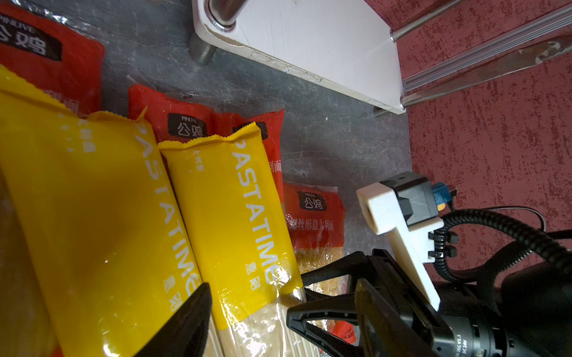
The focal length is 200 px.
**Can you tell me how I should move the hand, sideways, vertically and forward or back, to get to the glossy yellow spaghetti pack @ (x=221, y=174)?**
left 5.3 cm / up 1.0 cm / forward 9.9 cm

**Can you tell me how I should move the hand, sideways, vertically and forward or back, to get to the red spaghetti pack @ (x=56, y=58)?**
left 15.6 cm / up 9.4 cm / forward 9.9 cm

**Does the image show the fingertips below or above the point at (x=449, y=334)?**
above

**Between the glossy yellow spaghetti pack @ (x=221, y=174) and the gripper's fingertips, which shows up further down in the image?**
the gripper's fingertips

